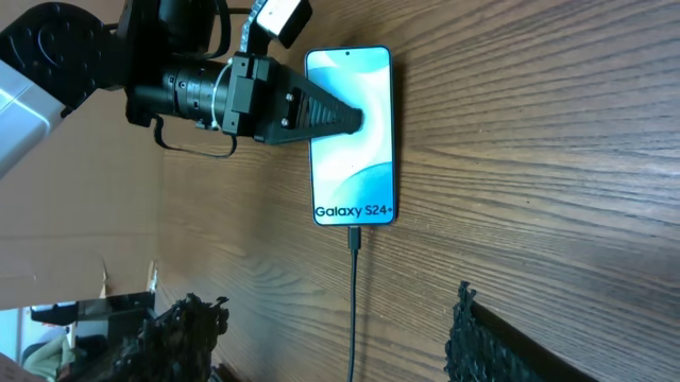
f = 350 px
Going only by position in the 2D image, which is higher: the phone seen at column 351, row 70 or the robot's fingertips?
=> the phone seen at column 351, row 70
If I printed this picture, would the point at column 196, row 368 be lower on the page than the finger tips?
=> yes
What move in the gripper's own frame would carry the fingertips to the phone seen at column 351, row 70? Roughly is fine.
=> 1 centimetre right, 4 centimetres up, 24 centimetres forward
